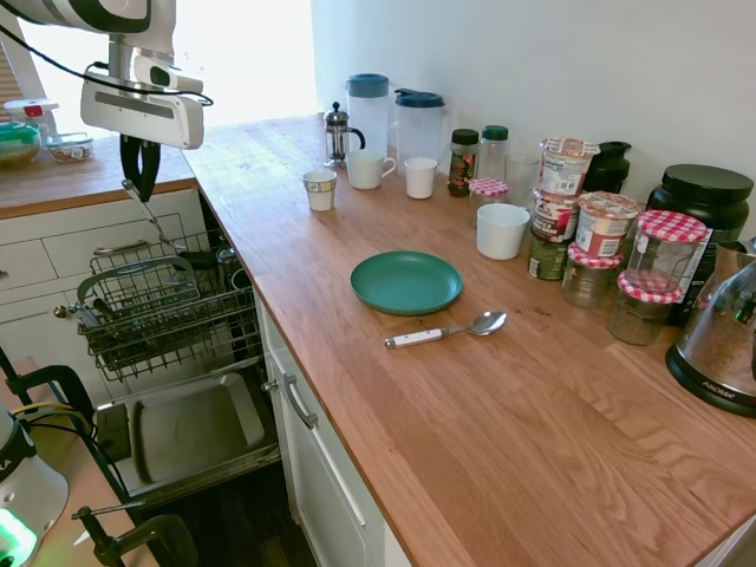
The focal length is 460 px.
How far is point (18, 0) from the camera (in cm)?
57.7
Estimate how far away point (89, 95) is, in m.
0.703
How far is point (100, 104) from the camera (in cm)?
70.1
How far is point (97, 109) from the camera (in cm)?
70.5
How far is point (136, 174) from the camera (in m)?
0.723
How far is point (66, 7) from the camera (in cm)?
55.2
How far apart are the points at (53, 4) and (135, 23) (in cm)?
8.7
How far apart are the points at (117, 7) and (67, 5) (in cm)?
5.3
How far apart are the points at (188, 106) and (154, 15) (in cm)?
12.2
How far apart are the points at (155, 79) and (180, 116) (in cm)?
5.6
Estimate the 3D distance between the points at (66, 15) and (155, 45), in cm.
10.9
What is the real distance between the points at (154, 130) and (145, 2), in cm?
16.5
